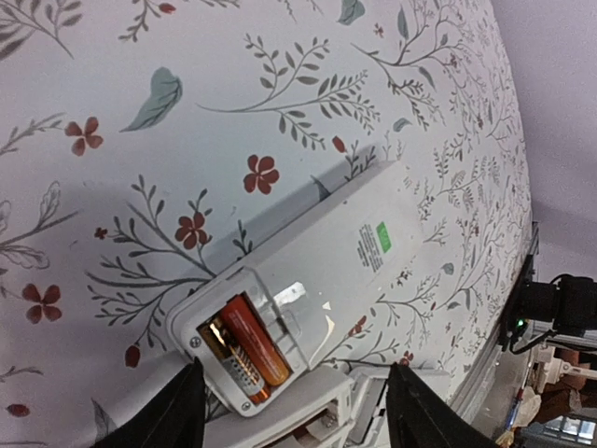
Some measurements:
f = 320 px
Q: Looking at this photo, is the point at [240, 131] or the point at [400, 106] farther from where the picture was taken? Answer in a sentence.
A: The point at [400, 106] is more distant.
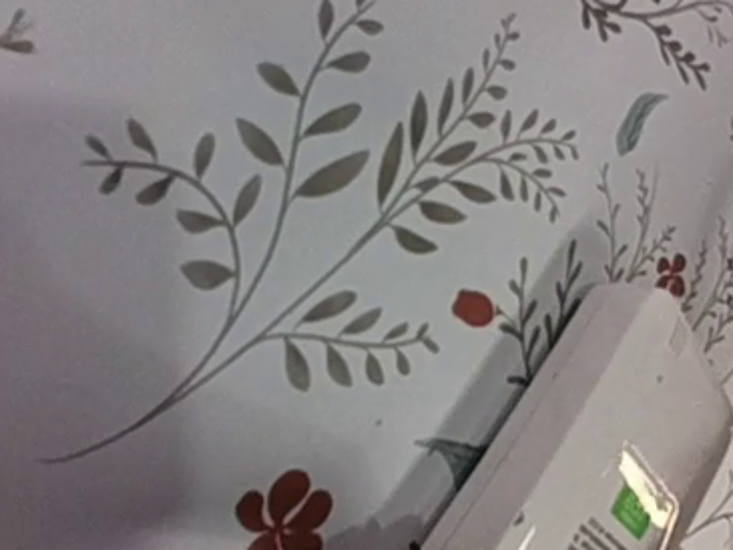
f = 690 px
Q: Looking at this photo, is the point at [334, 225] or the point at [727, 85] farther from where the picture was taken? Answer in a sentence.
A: The point at [727, 85] is more distant.
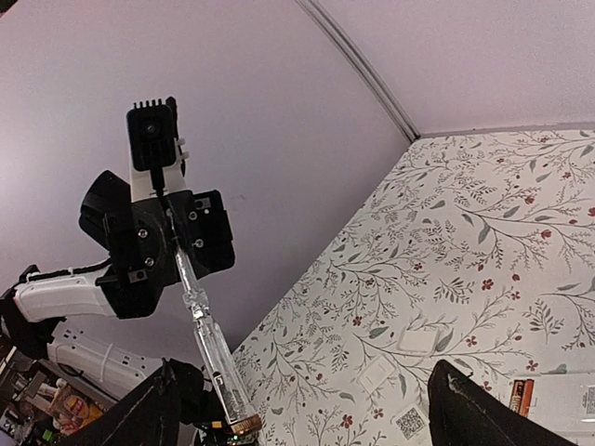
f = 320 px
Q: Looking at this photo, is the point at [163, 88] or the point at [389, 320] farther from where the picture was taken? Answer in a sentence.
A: The point at [163, 88] is more distant.
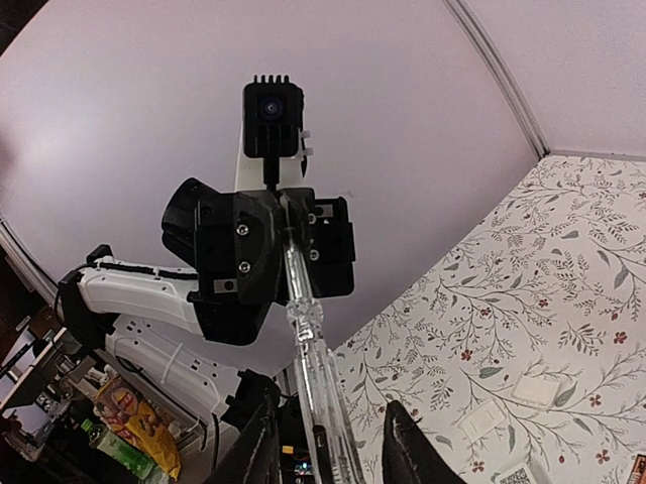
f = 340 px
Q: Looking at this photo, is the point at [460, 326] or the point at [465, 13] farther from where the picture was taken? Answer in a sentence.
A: The point at [465, 13] is more distant.
